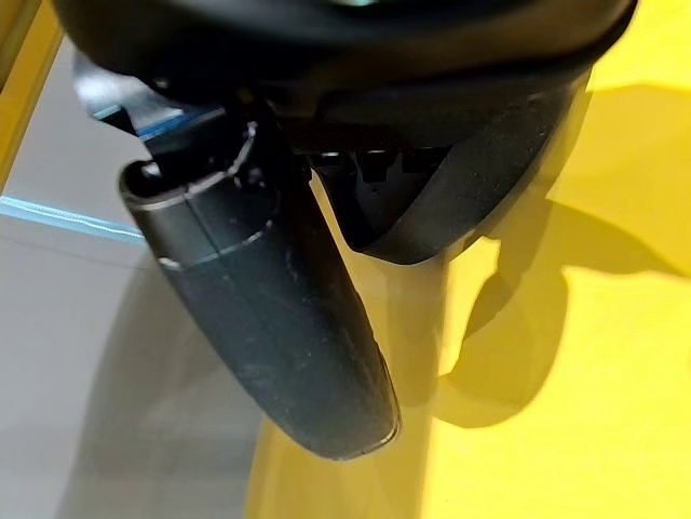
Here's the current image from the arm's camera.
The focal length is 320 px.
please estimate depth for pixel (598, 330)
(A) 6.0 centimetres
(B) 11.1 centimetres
B
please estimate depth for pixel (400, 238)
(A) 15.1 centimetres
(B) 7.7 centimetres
A
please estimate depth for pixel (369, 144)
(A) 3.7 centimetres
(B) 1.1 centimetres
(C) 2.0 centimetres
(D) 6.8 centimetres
D
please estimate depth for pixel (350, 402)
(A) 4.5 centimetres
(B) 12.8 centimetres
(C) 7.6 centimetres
C
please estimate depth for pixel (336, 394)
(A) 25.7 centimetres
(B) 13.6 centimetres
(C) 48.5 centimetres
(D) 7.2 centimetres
D
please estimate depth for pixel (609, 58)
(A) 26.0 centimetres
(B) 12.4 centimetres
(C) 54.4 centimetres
B
